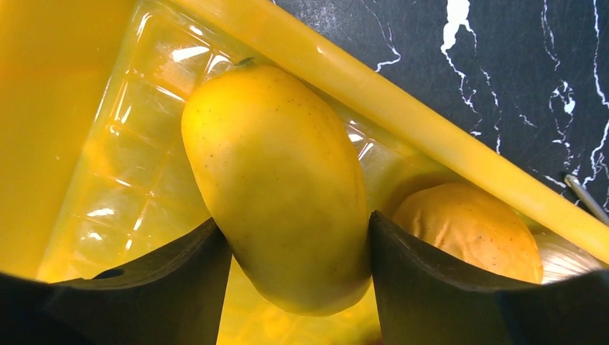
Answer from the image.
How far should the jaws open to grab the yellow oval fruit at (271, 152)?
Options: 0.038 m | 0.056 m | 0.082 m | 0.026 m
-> 0.056 m
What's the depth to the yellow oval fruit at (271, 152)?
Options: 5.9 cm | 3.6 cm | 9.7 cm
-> 9.7 cm
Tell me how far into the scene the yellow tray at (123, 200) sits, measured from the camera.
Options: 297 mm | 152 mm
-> 152 mm
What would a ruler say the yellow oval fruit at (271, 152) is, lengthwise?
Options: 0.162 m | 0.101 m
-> 0.101 m
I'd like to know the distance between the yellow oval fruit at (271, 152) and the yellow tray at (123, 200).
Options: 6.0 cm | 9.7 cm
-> 9.7 cm
